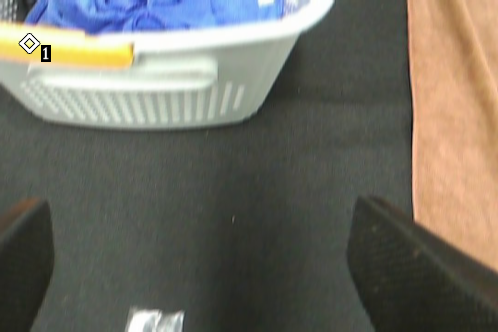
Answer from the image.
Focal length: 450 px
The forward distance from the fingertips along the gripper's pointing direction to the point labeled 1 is 0.150 meters.
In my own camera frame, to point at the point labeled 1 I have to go up.
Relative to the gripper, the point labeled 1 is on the left.
